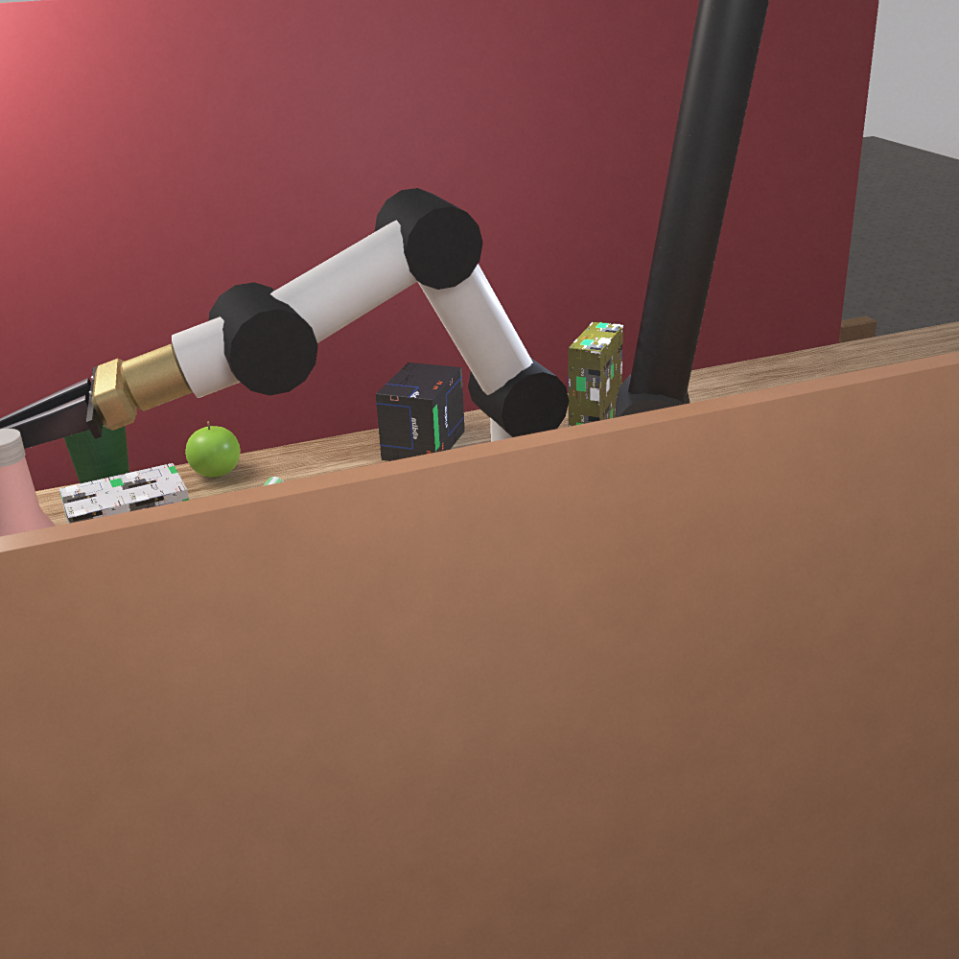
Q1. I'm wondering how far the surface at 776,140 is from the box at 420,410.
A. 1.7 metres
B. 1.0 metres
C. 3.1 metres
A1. B.

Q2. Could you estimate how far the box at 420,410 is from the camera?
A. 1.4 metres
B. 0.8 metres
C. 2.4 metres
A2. A.

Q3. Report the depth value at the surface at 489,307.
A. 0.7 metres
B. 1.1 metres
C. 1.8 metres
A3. B.

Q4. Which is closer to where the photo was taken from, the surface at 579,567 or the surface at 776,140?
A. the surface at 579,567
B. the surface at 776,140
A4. A.

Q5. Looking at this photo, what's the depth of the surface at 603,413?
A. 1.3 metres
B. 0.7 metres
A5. A.

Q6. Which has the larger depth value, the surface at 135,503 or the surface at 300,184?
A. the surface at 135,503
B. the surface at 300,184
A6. B.

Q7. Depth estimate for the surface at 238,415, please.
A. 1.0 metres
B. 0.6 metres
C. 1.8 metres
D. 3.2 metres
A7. C.

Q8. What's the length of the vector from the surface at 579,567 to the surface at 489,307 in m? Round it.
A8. 0.3 metres

